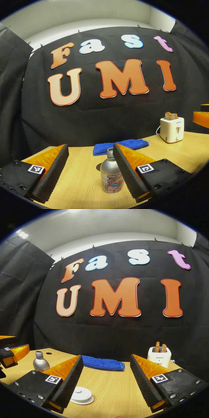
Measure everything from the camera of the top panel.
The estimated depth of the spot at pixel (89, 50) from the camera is 697 mm.
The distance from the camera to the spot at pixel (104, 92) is 618 mm.
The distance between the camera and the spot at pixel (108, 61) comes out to 650 mm.
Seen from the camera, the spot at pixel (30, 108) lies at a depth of 597 mm.
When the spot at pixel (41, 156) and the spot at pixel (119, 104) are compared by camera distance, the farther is the spot at pixel (119, 104).
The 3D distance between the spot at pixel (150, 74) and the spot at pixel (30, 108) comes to 1049 mm.
